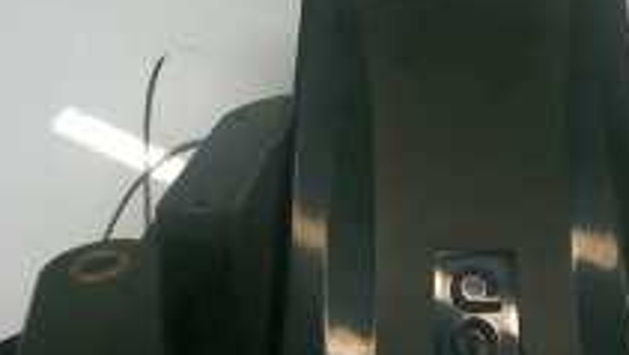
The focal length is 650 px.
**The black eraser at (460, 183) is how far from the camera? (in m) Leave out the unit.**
0.079

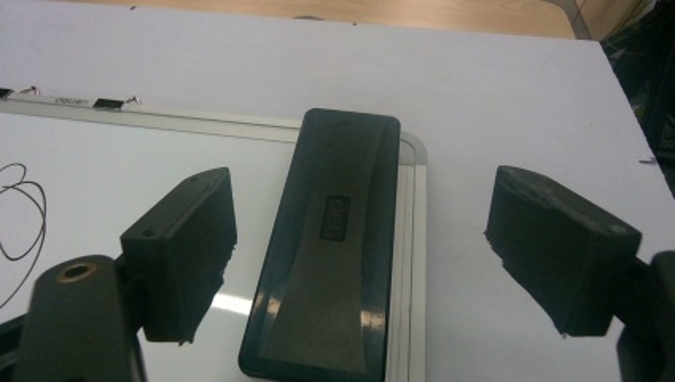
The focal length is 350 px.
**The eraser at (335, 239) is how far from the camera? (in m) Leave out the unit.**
0.142

